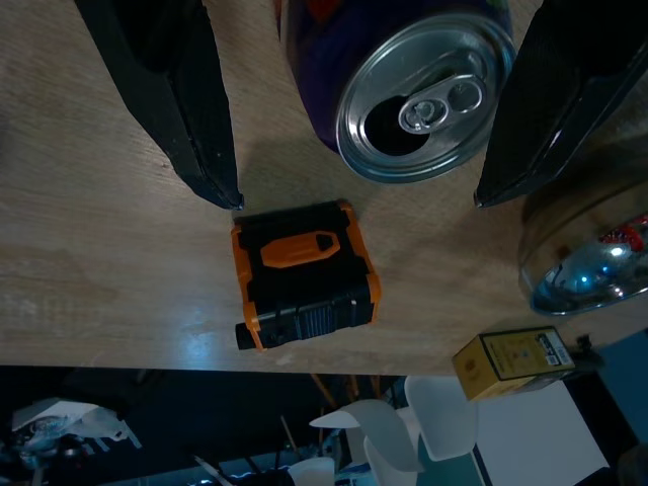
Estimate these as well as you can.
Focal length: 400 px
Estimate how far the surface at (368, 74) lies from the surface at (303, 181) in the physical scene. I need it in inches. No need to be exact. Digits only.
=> 6
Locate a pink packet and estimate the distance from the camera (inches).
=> Can't see any pink packet
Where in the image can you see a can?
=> (410, 91)
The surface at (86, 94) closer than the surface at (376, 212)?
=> Yep
